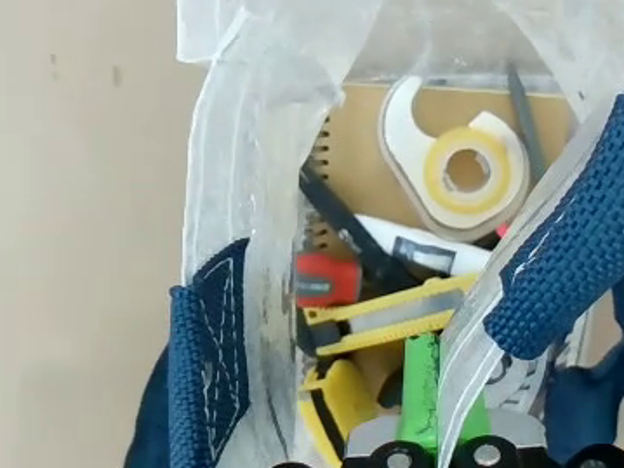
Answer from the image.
line length the tape roll near (x=466, y=169) to the surface at (x=440, y=98): 4.0 centimetres.
d(the surface at (x=480, y=134), the surface at (x=570, y=267)): 22.1 centimetres.
closer to camera (the tape roll near (x=466, y=169) vs the surface at (x=570, y=267)): The surface at (x=570, y=267).
the surface at (x=72, y=345) depth (from camera): 45.1 centimetres.
camera range to the surface at (x=440, y=98): 32.0 centimetres.
